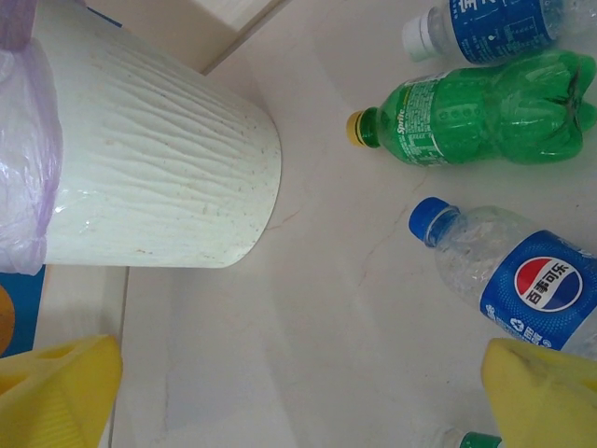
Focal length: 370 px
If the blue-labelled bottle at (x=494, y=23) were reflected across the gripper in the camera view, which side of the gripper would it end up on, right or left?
Left.
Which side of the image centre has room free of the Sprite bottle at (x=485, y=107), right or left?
Left.
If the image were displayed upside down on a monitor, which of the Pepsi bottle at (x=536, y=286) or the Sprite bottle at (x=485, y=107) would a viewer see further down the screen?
The Sprite bottle.
